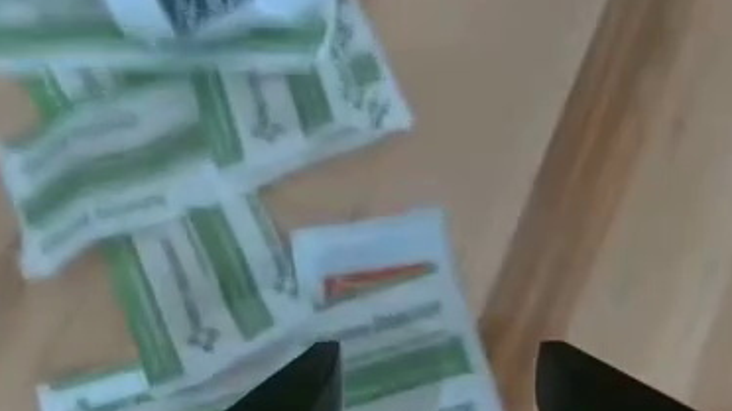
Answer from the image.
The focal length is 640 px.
Exercise: find the lateral displacement from the fingertips to the white-and-green packet seen at <392, 358>. No need to be exact. Answer: 1 cm left.
How far away does the white-and-green packet seen at <392, 358> sit from the point where this was shot? No need to be exact. Answer: 13 cm.
